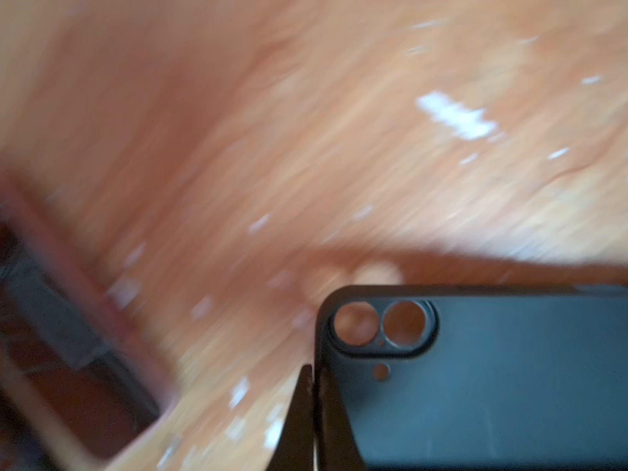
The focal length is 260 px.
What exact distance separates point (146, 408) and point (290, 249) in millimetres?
109

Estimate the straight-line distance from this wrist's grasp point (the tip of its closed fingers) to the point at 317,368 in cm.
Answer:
0.6

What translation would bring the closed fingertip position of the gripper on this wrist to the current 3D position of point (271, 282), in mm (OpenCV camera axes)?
(-19, -27, 31)

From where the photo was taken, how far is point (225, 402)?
0.464ft

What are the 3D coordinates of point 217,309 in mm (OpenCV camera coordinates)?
(-48, 34, 134)

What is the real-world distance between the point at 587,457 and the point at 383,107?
15.1 centimetres

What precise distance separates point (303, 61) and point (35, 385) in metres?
0.213

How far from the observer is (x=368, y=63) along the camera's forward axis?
0.105 metres

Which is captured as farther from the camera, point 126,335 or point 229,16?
point 126,335

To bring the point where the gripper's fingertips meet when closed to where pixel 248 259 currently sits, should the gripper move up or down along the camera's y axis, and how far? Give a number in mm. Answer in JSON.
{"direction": "up", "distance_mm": 37}

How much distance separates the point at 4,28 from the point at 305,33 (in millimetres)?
156

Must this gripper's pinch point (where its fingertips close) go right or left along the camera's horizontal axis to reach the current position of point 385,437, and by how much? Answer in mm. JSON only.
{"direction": "right", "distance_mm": 29}

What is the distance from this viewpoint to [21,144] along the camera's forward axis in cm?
13.8

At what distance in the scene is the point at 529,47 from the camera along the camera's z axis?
0.313 ft

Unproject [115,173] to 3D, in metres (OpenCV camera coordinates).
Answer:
(-0.100, -0.029, 0.132)

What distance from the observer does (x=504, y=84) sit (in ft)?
0.323

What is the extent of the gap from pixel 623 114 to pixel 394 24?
0.088 m

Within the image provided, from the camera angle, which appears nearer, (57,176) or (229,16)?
(229,16)

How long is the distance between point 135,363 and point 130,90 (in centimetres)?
12.5

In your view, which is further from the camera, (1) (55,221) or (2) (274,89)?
(1) (55,221)

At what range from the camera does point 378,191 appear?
112 millimetres

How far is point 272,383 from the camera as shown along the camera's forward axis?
135 millimetres

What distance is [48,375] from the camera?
0.146m

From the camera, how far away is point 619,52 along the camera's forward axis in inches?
3.60

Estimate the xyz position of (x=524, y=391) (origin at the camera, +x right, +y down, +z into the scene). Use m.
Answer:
(0.079, 0.055, 0.101)
